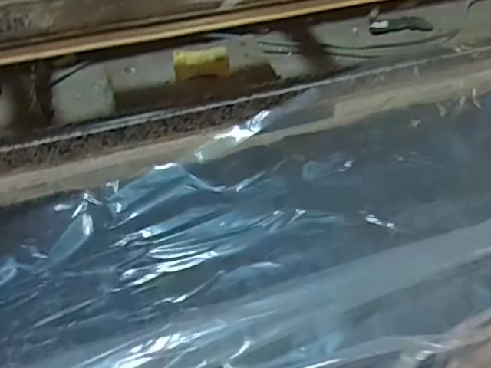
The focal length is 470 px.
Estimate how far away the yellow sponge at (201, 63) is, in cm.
42.3
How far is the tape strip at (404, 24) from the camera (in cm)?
51.4
